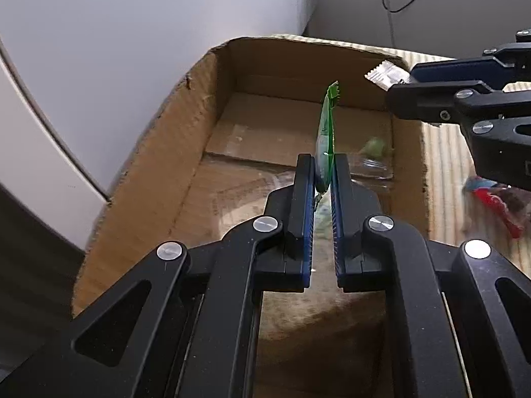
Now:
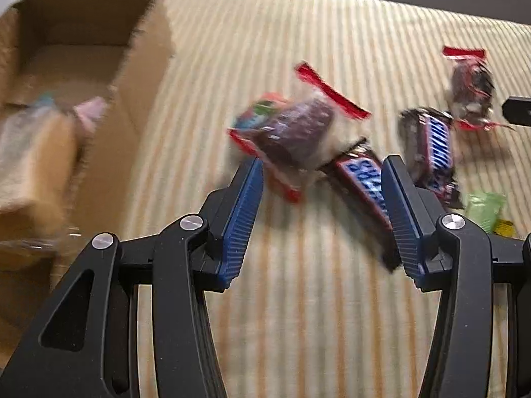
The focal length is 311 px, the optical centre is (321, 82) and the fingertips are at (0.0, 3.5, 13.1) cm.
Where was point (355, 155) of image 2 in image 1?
out of view
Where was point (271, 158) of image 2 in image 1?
[509, 208]
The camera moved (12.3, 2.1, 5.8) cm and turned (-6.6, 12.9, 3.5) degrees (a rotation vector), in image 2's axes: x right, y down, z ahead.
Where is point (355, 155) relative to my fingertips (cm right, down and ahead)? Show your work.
Same point in image 1: out of view, so can't triangulate
Depth ≈ 17.1 cm
Right of the camera = (x − centre x) × depth ÷ focal length = (355 − 321) × 17.1 ÷ 311 = 1.9 cm
Down from the camera = (y − centre y) × depth ÷ focal length = (155 − 82) × 17.1 ÷ 311 = 4.0 cm
From the fingertips = (right, down, depth) − fingertips = (1.9, 4.0, 17.1) − (0.0, 3.5, 13.1) = (1.9, 0.5, 4.0) cm
Is that point where the fingertips would close? no
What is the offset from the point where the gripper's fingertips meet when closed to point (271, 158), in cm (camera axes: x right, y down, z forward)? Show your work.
Same point in image 1: (509, 208)
Lens distortion: too large to triangulate
Depth ≈ 15.9 cm
Right of the camera = (x − centre x) × depth ÷ focal length = (271 − 321) × 15.9 ÷ 311 = -2.6 cm
Down from the camera = (y − centre y) × depth ÷ focal length = (158 − 82) × 15.9 ÷ 311 = 3.9 cm
From the fingertips = (right, down, depth) − fingertips = (-2.6, 3.9, 15.9) − (0.0, 3.5, 13.1) = (-2.6, 0.4, 2.8) cm
Is that point where the fingertips would close? no
